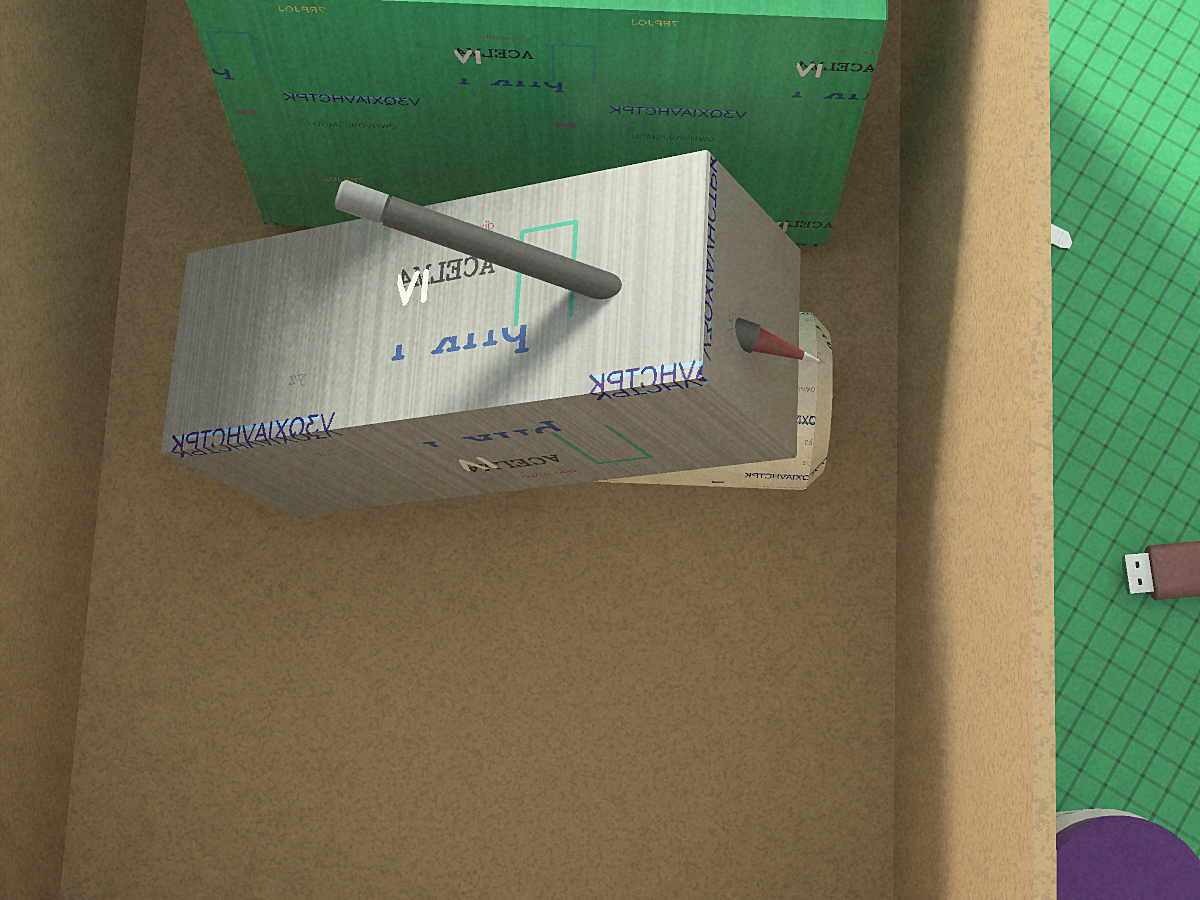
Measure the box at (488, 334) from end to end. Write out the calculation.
Actual size ≈ 20.2 cm
Edges: (171, 371), (799, 298)
Apparent size = sqrt((799 - 171)^2 + (371 - 298)^2) = 632 px
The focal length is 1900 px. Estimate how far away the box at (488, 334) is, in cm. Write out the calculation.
Depth = focal length * actual size / apparent size = 1900 * 20.2 / 632 = 60.7 cm
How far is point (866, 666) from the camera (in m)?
0.677
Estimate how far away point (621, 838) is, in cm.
66.4
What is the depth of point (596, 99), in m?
0.609
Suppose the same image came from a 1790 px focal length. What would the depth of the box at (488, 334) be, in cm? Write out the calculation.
Depth = focal length * actual size / apparent size = 1790 * 20.2 / 632 = 57.2 cm
